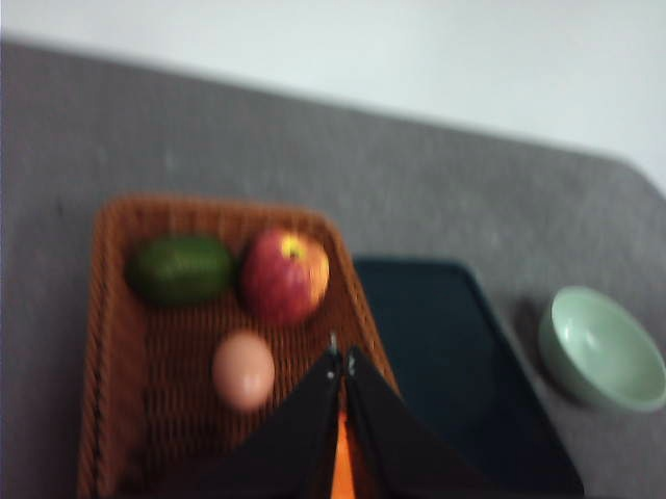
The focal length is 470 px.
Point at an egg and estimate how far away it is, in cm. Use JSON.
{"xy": [244, 369], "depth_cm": 32.0}
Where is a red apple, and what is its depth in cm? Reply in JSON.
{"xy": [284, 274], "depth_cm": 35.7}
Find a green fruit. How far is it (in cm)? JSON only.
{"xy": [180, 269], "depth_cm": 34.4}
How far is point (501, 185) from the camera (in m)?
0.77
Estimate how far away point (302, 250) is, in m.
0.38
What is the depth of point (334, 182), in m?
0.60
